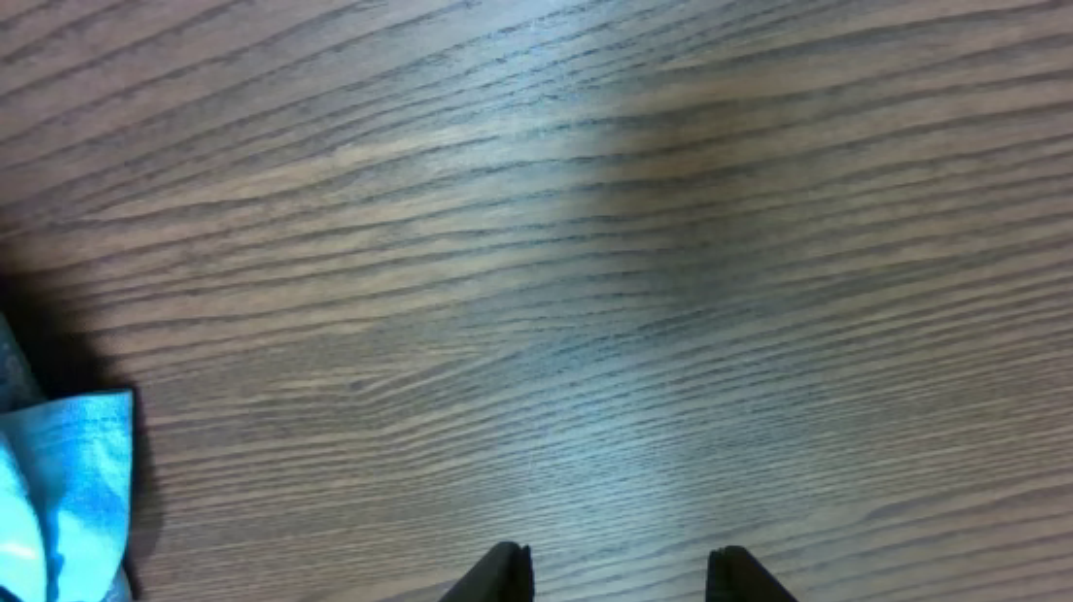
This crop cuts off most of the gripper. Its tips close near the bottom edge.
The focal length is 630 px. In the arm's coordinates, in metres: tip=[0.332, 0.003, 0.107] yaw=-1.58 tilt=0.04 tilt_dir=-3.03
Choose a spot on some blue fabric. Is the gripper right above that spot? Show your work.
Blue fabric: at (67, 437)
Spot straight below the gripper: (616, 291)
Offset right in the picture ~ -0.188 m
Offset up in the picture ~ -0.051 m
Picture right, in the arm's axes = (cos(yaw), sin(yaw)) = (cos(-1.58), sin(-1.58)) = (-0.009, -1.000)
Picture up, in the arm's axes = (-sin(yaw), cos(yaw)) = (1.000, -0.009)
Move = offset right * picture right + offset up * picture up = -0.188 * (-0.009, -1.000) + (-0.051) * (1.000, -0.009) = (-0.049, 0.188) m
Target = tip + move = (0.332, 0.003) + (-0.049, 0.188) = (0.283, 0.191) m
Length of the move = sqrt((-0.049)**2 + 0.188**2) = 0.194 m
Lined up (within 0.02 m)? 0.194 >= 0.02, so no
